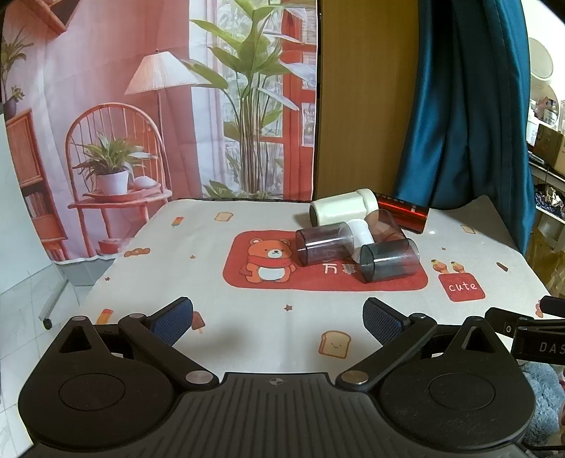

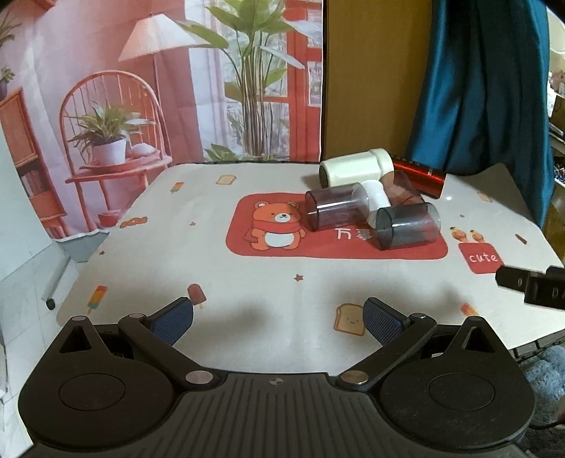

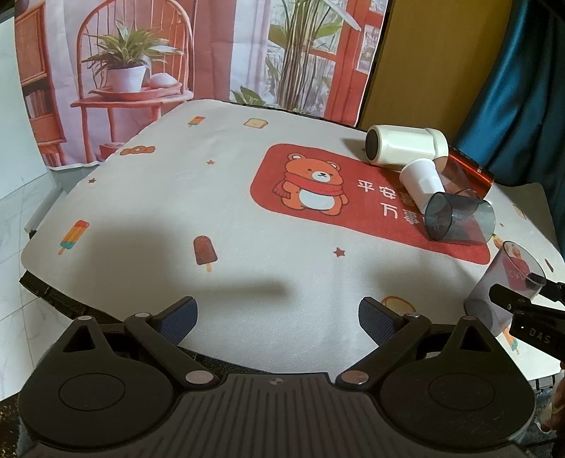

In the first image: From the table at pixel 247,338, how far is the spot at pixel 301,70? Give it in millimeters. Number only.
728

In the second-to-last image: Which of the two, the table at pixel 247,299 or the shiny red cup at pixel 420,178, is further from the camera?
shiny red cup

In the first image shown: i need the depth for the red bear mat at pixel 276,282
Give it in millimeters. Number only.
433

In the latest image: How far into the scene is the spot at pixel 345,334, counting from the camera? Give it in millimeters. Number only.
211

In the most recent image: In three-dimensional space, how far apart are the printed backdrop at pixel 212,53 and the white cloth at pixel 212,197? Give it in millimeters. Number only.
521

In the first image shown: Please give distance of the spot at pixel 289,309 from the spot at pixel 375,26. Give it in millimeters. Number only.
710

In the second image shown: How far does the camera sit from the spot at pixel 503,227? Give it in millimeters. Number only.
414

